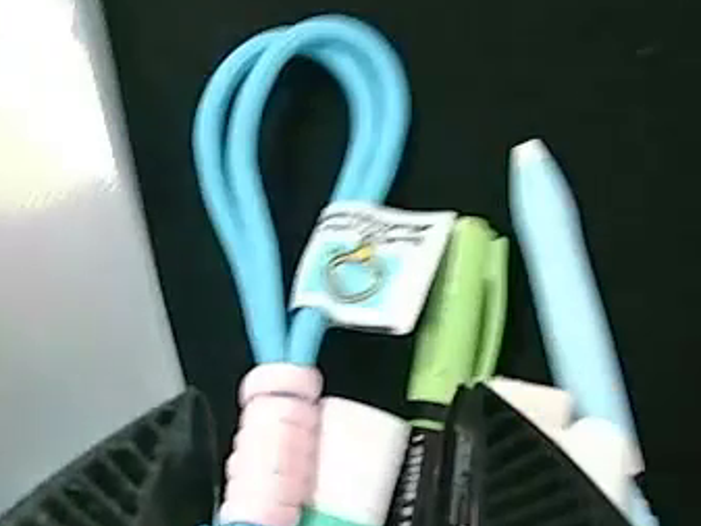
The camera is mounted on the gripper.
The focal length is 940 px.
farther from viewpoint the point at (379, 452) vs the point at (450, 150) = point at (450, 150)
the point at (523, 186) depth from viewpoint (cm) = 21.3
straight-line distance the point at (668, 344) to the point at (44, 421) (cm) = 13.7
the point at (454, 53) camera depth (cm) = 22.6
straight-line distance the point at (450, 150) to the point at (275, 248) (cm) = 4.7
viewer distance to the point at (275, 248) (cm) = 20.7
